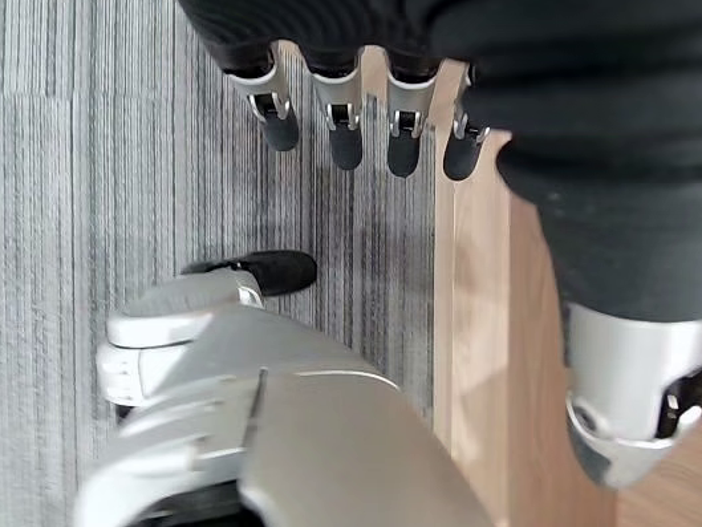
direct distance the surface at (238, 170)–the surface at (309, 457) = 0.546 m.
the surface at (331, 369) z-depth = 0.145 m.
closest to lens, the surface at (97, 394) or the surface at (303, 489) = The surface at (303, 489).
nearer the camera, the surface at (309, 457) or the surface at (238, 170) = The surface at (309, 457).
